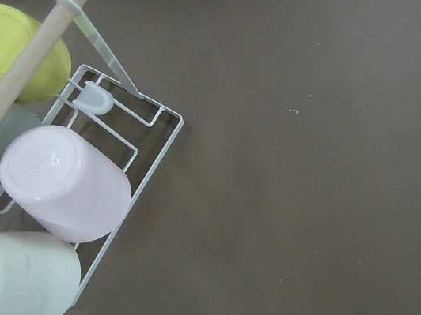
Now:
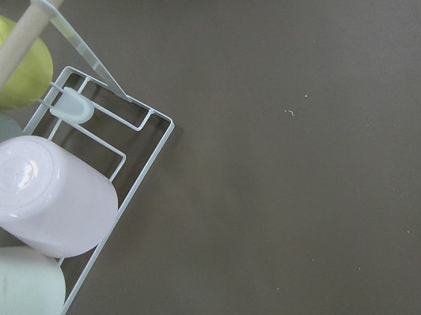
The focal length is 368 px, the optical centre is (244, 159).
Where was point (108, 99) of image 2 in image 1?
[120, 96]
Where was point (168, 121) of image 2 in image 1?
[178, 118]
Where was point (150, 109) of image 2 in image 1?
[161, 106]
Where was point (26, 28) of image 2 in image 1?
[52, 25]
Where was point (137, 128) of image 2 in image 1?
[148, 123]
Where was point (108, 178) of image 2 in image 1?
[122, 169]
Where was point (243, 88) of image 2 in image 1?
[250, 87]
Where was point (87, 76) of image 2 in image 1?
[101, 74]
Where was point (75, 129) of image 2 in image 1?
[92, 122]
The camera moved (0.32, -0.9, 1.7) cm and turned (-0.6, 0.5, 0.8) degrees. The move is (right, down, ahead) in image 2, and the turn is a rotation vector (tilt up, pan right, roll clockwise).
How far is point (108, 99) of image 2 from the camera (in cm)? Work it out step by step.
Same point in image 1: (120, 96)
Lens distortion: small
Corrected for the turn = (120, 96) rotated by (0.6, -0.5, -0.8) degrees = (115, 94)
Parallax in x = 115 − 108 = 7 px, too small to triangulate
Depth by eye ≈ 40.0 cm
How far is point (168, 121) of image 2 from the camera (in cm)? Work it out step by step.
Same point in image 1: (178, 118)
Lens distortion: small
Corrected for the turn = (178, 118) rotated by (0.6, -0.5, -0.8) degrees = (174, 115)
Parallax in x = 174 − 168 = 6 px, too small to triangulate
Depth by eye ≈ 39.8 cm
